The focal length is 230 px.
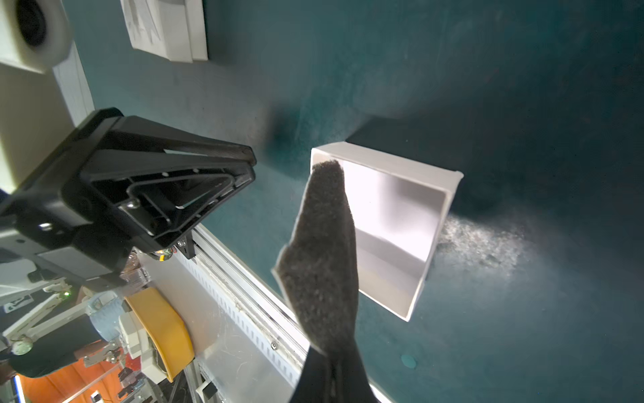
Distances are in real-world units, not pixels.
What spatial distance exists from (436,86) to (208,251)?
1.138 ft

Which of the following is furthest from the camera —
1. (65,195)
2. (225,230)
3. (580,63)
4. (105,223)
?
(225,230)

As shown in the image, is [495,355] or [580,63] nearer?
[580,63]

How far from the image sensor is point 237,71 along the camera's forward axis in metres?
0.187

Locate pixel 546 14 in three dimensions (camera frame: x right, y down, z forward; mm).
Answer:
(79, -62, 82)

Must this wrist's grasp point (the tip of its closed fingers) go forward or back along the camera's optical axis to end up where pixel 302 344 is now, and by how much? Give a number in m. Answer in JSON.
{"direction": "back", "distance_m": 0.017}

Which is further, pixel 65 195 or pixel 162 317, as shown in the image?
pixel 162 317

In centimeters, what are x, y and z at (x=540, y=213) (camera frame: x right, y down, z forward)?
(9.2, 0.7, 9.8)

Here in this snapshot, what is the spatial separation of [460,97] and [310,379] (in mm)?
119

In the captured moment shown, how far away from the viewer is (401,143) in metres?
0.125

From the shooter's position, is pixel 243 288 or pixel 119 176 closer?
pixel 119 176

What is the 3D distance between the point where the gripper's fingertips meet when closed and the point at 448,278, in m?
0.078

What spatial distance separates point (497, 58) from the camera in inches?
3.64

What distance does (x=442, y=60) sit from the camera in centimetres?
10.4

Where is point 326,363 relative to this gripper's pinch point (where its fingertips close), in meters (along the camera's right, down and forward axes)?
(-0.001, -0.008, -0.033)

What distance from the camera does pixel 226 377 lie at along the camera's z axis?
1.564 feet

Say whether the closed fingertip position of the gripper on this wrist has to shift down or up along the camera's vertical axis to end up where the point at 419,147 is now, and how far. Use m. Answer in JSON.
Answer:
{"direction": "up", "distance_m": 0.075}

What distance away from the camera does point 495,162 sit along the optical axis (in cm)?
10.3

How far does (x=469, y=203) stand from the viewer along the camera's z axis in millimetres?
114

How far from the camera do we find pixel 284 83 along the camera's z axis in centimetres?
16.1

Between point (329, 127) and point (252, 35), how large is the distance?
9.0 cm

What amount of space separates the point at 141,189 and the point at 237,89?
0.348 ft

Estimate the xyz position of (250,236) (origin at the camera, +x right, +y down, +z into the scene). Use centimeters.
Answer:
(-8.6, 4.1, 25.1)

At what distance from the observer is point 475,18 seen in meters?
0.093

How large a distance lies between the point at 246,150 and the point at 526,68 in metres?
0.154

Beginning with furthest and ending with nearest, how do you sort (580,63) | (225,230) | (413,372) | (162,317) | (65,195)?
(162,317)
(225,230)
(413,372)
(65,195)
(580,63)

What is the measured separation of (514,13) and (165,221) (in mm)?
215
